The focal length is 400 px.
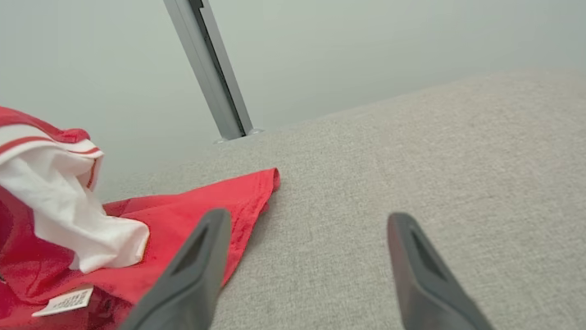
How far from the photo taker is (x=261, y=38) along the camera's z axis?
0.706 meters

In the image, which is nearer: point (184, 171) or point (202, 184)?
point (202, 184)

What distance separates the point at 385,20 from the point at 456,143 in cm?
42.0

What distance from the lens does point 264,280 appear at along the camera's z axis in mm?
247

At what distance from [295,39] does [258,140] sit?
31.5cm

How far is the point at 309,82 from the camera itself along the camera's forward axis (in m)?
0.741

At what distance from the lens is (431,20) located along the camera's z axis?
2.246ft

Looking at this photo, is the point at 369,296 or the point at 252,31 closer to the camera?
the point at 369,296

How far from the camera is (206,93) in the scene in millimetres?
749

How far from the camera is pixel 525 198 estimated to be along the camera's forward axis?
254 mm

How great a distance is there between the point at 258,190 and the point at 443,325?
0.790 feet

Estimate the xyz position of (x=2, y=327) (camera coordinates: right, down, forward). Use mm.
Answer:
(-147, 82, 199)

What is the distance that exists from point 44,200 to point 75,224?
21 mm

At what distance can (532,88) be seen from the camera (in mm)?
392

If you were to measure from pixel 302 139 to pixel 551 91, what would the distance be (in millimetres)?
245

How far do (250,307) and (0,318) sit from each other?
0.131 meters

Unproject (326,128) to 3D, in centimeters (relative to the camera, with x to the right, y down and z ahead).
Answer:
(3.6, -3.8, 42.8)

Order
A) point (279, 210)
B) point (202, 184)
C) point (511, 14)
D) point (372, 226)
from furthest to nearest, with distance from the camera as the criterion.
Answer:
1. point (511, 14)
2. point (202, 184)
3. point (279, 210)
4. point (372, 226)

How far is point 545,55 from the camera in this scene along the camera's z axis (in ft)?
2.305

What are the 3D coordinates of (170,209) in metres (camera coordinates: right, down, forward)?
(-0.085, 0.031, 0.280)

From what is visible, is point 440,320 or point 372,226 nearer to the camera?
point 440,320

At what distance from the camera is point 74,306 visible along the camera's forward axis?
8.19 inches

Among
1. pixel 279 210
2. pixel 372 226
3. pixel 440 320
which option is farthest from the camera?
pixel 279 210
